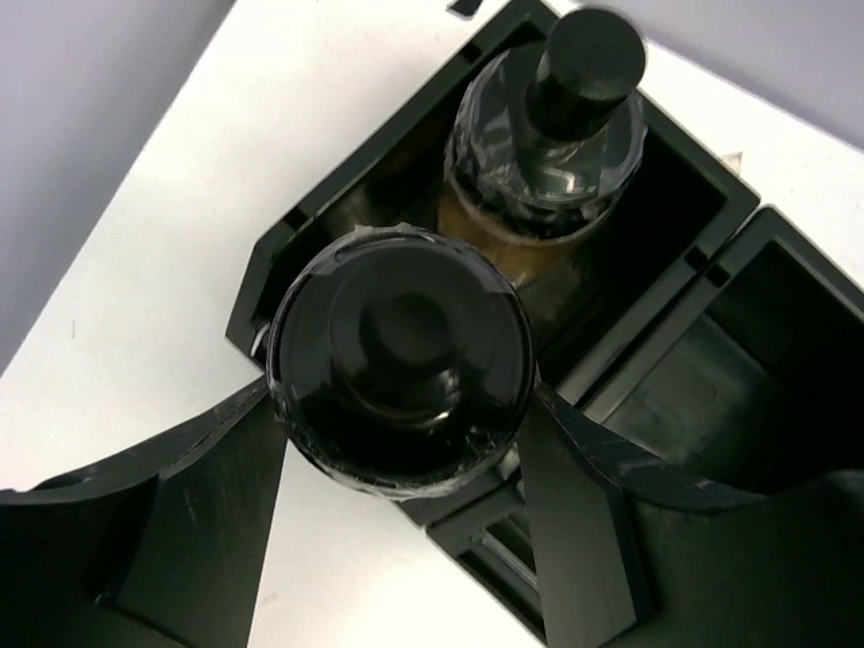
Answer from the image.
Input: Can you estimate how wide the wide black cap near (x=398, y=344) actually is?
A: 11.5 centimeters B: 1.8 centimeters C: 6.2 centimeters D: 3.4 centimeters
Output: C
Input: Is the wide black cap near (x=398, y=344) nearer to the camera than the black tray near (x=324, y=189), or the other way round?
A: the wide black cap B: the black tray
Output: A
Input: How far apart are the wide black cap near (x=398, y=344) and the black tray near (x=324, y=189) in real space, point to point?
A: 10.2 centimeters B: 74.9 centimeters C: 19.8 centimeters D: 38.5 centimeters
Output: A
